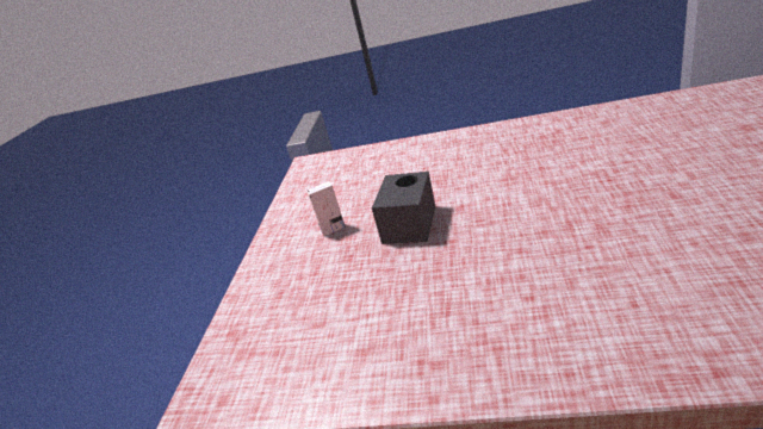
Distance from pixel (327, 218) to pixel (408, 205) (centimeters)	12.5
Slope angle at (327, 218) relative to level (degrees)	90
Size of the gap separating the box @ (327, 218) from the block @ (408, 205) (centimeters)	5.8
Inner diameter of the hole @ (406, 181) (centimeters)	2.9
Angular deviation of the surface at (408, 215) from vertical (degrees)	0
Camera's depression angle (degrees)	31
